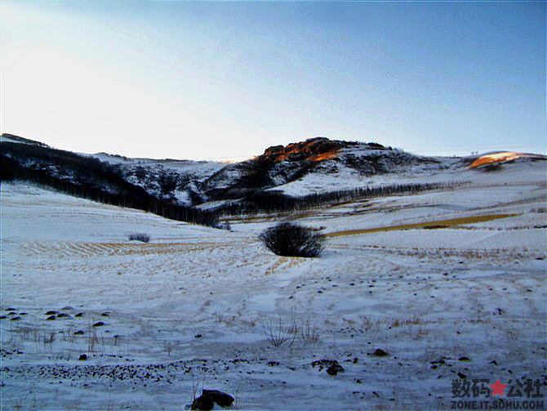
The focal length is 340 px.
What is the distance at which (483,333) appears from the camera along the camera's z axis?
8516 mm

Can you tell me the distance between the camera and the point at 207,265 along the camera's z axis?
21562 mm

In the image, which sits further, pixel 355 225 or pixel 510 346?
pixel 355 225

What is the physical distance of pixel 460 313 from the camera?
10414mm

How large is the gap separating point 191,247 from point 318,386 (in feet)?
115

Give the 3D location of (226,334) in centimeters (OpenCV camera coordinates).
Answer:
(-121, 334, 884)

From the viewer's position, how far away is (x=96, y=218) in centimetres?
7069

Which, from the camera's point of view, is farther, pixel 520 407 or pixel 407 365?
pixel 407 365

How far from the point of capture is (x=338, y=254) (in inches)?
1056

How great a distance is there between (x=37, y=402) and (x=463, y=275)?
1662 centimetres

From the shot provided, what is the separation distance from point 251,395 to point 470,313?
8271mm

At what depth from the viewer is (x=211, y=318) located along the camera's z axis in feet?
34.3

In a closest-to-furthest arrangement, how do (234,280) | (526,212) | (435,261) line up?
(234,280) → (435,261) → (526,212)

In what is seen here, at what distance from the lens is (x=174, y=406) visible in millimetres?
4559

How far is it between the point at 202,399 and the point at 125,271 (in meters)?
17.4

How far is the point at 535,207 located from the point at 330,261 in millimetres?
64930

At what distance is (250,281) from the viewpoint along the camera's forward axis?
1652 cm

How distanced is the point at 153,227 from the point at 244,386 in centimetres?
6877

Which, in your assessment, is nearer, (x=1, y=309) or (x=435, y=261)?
(x=1, y=309)

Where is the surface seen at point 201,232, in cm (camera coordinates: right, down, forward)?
(-1538, 573, 7275)

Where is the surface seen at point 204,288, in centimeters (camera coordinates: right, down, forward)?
(-303, 363, 1503)

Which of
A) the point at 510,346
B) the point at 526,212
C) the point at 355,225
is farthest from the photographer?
the point at 355,225

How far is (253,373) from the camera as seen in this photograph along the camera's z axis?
233 inches
